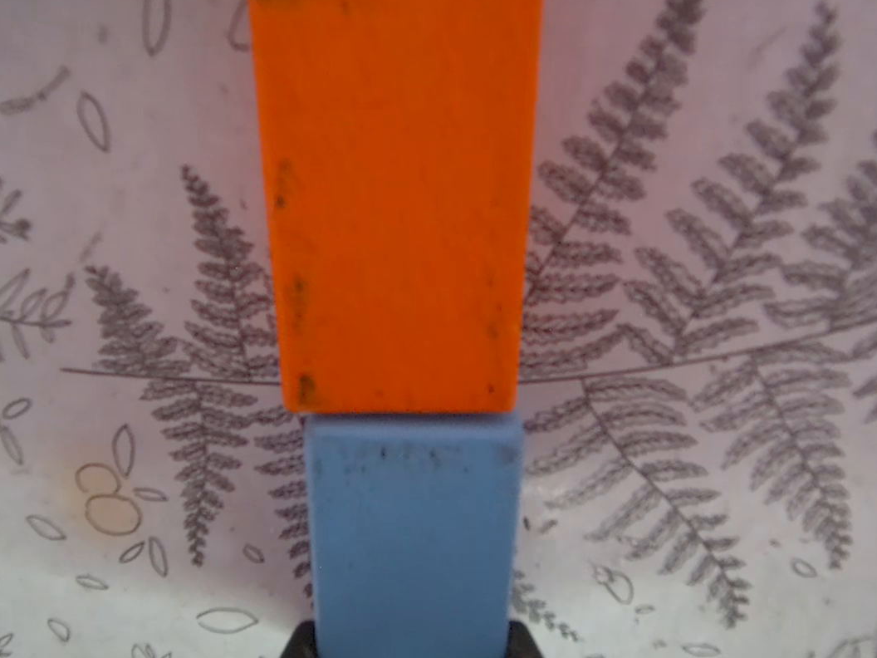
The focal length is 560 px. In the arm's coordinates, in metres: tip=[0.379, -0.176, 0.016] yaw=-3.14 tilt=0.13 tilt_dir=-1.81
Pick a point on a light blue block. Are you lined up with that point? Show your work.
Light blue block: at (410, 544)
Spot straight below the gripper: (415, 641)
Error right in the image ≈ -0.001 m
Error up in the image ≈ 0.029 m
Image right, in the arm's axes = (cos(yaw), sin(yaw)) = (cos(-3.14), sin(-3.14)) = (-1.000, -0.002)
Image up, in the arm's axes = (-sin(yaw), cos(yaw)) = (0.002, -1.000)
Move = error right · image right + error up · image up = -0.001 · (-1.000, -0.002) + 0.029 · (0.002, -1.000) = (0.001, -0.029) m
Target = tip + move = (0.379, -0.176) + (0.001, -0.029) = (0.380, -0.205) m
Distance to move = √(0.001² + (-0.029)²) = 0.029 m
Lined up (within 0.02 m)? 0.029 ≥ 0.02, so no
